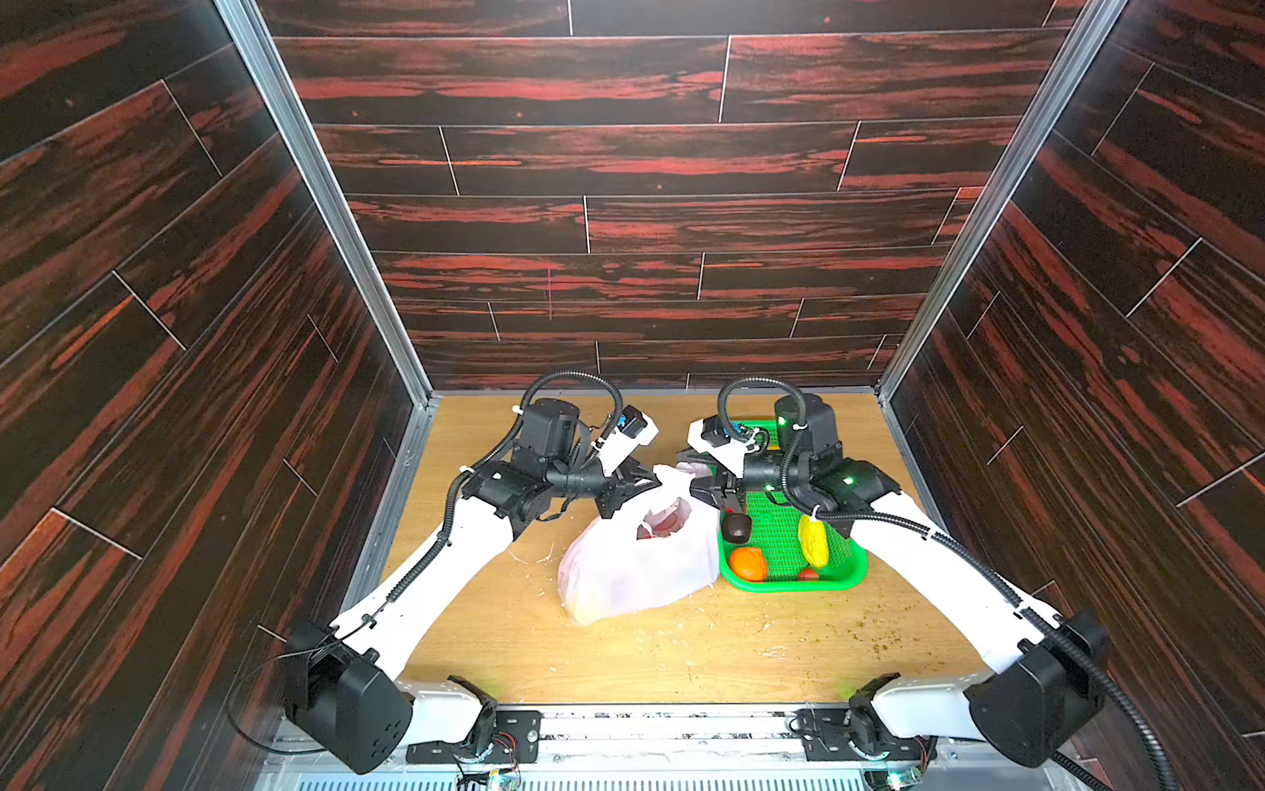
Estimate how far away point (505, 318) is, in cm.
107.3
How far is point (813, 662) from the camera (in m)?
0.83
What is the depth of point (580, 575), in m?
0.73
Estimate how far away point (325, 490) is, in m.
0.88
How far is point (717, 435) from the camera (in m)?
0.58
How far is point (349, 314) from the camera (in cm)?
96.2
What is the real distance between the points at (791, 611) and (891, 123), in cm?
83.8
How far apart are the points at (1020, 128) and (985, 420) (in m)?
0.49
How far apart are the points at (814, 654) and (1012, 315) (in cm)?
67.9
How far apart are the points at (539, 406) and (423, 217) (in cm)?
55.7
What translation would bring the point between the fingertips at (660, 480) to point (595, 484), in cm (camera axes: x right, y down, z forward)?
-9.0, 0.0, -7.5
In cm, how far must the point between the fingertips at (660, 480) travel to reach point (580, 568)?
18.3
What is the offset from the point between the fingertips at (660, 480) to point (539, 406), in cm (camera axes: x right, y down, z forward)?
-15.5, -10.1, -12.0
